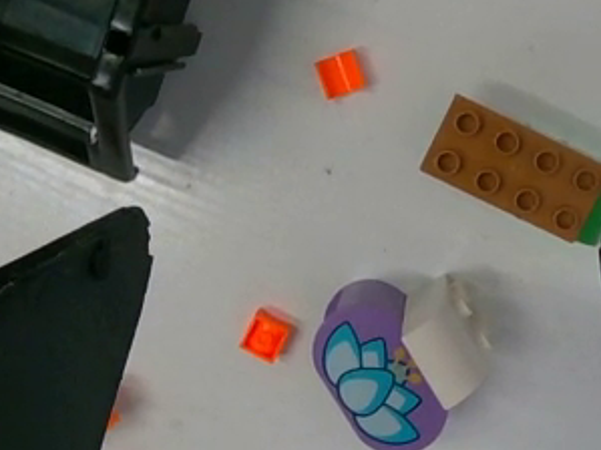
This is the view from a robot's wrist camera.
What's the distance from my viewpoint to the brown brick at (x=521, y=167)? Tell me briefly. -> The estimated depth of the brown brick at (x=521, y=167) from the camera is 283 millimeters.
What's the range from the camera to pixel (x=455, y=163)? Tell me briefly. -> The z-distance from the camera to pixel (x=455, y=163) is 287 millimeters.
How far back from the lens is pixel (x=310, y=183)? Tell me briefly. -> Pixel (x=310, y=183) has a depth from the camera of 326 millimeters.
